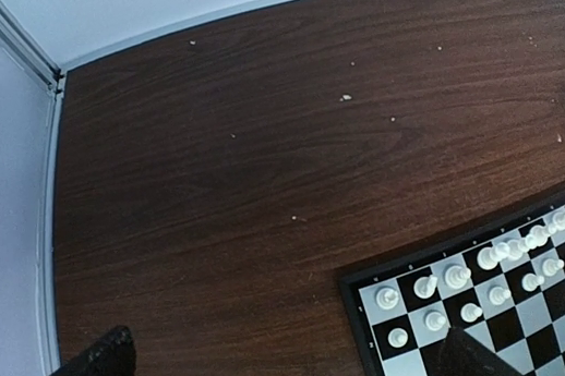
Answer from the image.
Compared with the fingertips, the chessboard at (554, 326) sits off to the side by 23.8 centimetres to the right.
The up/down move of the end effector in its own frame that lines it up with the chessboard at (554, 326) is 14.6 centimetres down.
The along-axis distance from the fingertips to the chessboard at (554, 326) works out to 10.3 centimetres.
